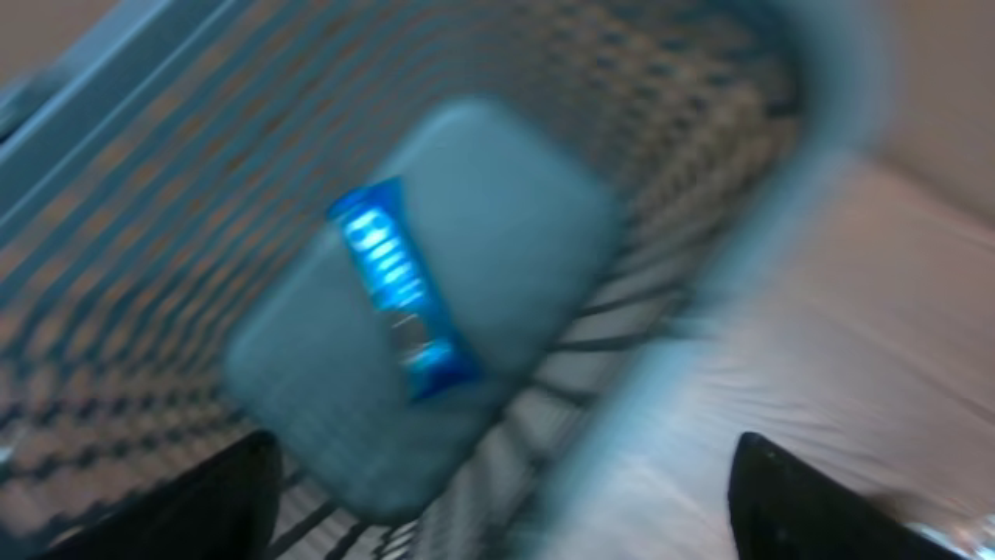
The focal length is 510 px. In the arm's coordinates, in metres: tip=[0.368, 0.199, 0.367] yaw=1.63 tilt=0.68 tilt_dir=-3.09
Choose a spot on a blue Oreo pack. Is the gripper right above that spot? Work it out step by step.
Blue Oreo pack: at (437, 358)
Spot straight below the gripper: (494, 409)
Error right in the picture ~ -0.050 m
Error up in the picture ~ 0.043 m
Picture right, in the arm's axes = (cos(yaw), sin(yaw)) = (cos(1.63), sin(1.63)) = (-0.059, 0.998)
Picture up, in the arm's axes = (-sin(yaw), cos(yaw)) = (-0.998, -0.059)
Move = error right * picture right + error up * picture up = -0.050 * (-0.059, 0.998) + 0.043 * (-0.998, -0.059) = (-0.040, -0.052) m
New position = tip + move = (0.368, 0.199) + (-0.040, -0.052) = (0.328, 0.147) m
Distance to move = sqrt((-0.040)**2 + (-0.052)**2) = 0.066 m
Lined up (within 0.02 m)? 0.066 >= 0.02, so no
